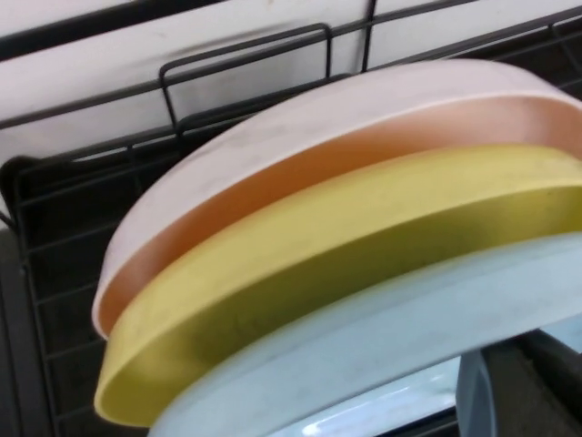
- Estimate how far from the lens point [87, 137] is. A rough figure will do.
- The depth is 33 centimeters.
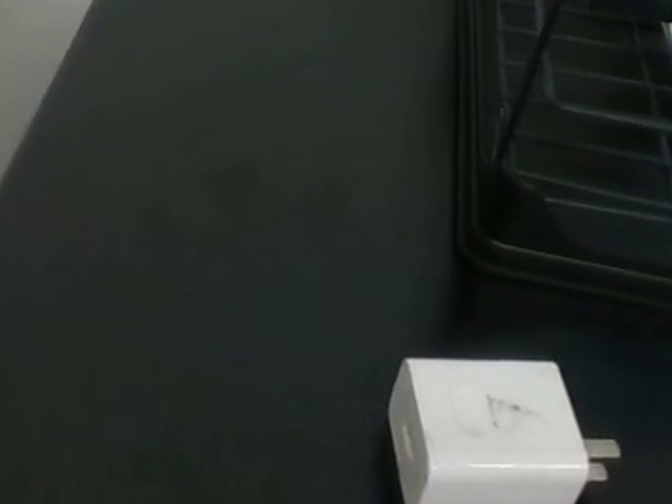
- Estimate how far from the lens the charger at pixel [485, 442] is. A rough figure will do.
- The depth is 36 centimeters.
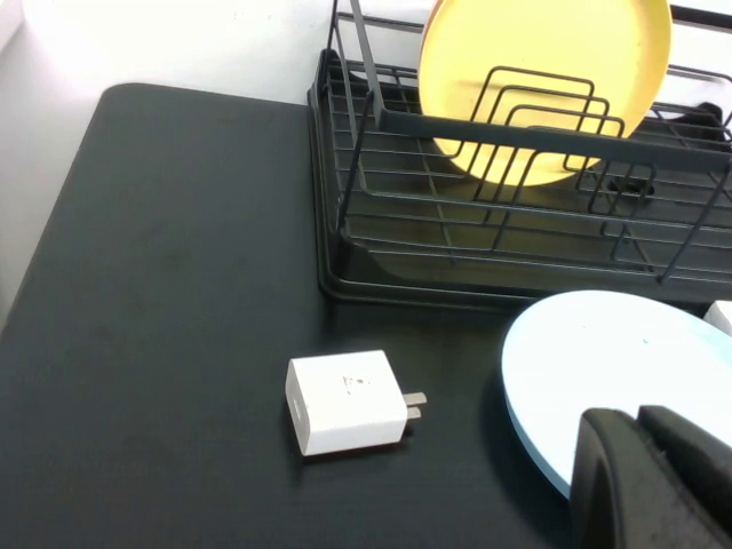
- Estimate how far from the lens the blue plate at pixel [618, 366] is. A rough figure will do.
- The depth is 46 centimeters.
